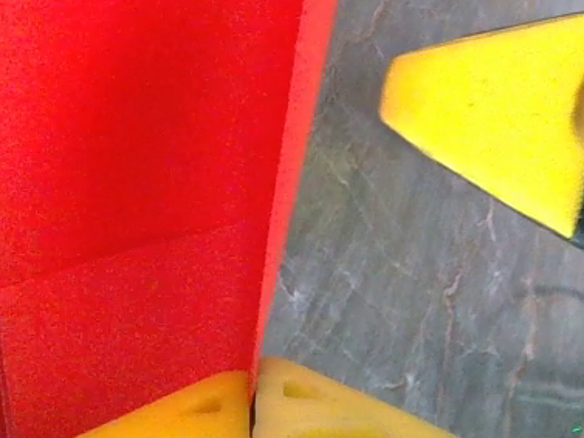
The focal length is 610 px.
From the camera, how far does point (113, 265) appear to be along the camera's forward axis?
0.099m

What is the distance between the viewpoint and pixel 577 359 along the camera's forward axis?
0.323 metres

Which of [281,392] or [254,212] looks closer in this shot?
[281,392]

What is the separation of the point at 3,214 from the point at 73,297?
0.057 feet

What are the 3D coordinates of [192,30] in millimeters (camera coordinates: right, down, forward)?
(-18, -34, 108)

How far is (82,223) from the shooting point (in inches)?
3.72

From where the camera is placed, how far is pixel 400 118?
5.67 inches

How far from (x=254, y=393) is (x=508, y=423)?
191 millimetres

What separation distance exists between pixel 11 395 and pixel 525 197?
120 millimetres

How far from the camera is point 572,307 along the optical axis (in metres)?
0.320

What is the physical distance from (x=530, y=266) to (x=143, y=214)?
213 millimetres

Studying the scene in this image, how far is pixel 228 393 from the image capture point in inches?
3.21

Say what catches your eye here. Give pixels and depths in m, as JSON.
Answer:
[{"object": "paper", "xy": [138, 104], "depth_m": 0.101}]

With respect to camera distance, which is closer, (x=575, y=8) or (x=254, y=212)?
(x=254, y=212)

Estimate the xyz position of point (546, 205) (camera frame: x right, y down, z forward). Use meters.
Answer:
(0.062, -0.004, 0.152)

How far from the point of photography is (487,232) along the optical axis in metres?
0.233

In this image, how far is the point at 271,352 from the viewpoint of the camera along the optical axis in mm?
133

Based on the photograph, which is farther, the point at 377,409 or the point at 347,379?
the point at 347,379
